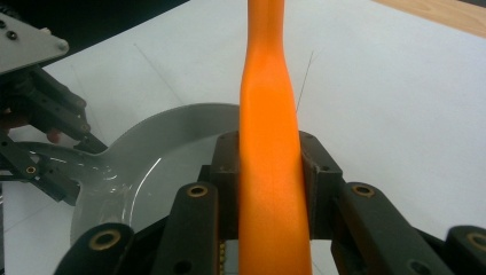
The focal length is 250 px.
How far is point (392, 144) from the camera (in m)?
0.211
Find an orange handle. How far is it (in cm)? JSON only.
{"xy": [274, 226], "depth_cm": 7.6}
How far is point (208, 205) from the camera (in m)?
0.065
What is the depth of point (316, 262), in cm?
16.8
